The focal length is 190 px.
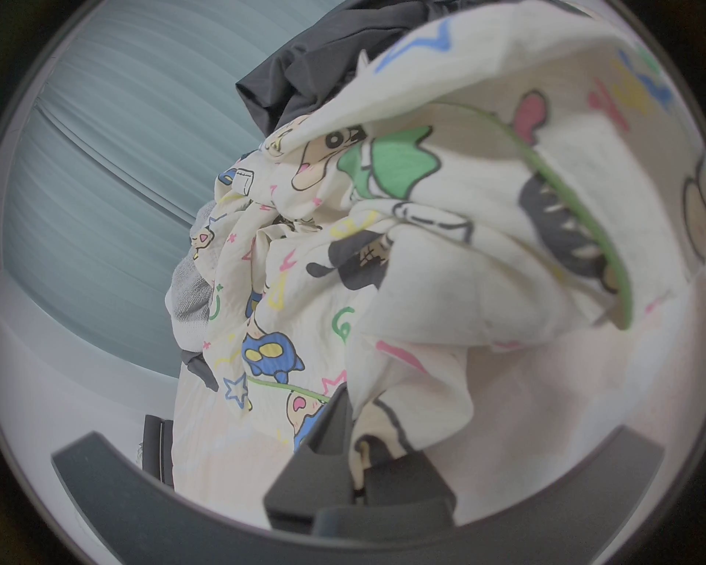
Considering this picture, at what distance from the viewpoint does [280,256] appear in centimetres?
9.7

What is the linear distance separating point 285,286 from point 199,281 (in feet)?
0.499

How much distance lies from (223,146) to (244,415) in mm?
1277

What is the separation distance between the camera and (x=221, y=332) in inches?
4.75

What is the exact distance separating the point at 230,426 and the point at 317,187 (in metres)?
0.204

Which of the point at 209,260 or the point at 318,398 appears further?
the point at 209,260

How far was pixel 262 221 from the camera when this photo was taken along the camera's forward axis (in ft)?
0.388

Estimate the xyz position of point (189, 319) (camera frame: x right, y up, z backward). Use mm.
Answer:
(-168, -38, -157)

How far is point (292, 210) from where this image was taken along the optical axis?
0.323 ft

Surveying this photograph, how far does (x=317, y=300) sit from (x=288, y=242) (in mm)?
38

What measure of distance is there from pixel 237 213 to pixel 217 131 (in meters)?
1.179

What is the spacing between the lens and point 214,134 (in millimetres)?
739

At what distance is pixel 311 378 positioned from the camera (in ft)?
0.307

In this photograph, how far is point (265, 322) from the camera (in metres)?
0.091

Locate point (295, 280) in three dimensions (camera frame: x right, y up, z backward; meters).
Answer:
(-0.025, 0.001, -0.081)

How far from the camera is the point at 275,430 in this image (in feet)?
0.310

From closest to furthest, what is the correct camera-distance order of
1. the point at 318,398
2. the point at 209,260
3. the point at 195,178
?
the point at 318,398, the point at 209,260, the point at 195,178

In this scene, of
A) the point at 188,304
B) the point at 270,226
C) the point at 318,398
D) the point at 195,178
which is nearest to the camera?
the point at 318,398

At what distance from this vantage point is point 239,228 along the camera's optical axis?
0.406 ft

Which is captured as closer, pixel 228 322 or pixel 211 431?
pixel 228 322

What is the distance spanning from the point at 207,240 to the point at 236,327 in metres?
0.078

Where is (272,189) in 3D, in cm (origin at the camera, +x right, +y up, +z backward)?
(-4.9, 5.6, -10.3)
